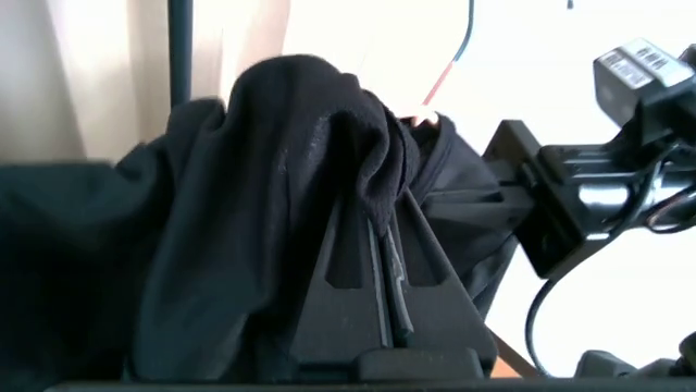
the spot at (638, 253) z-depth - 1.044 m
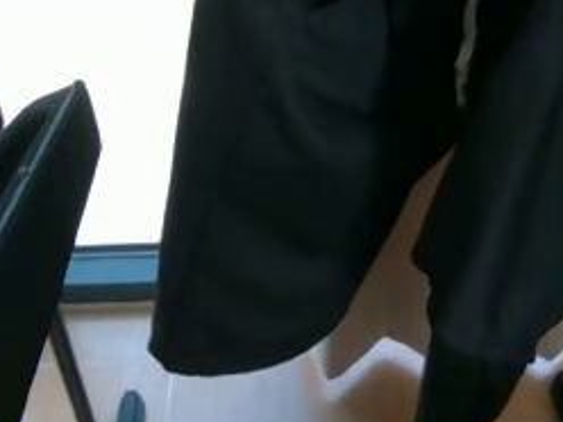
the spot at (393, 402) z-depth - 1.357 m
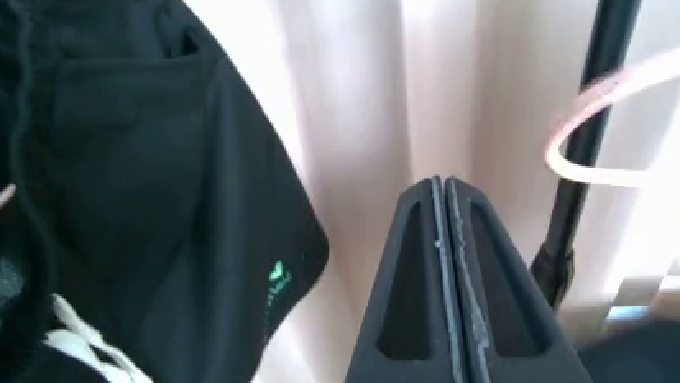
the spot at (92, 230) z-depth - 0.321 m
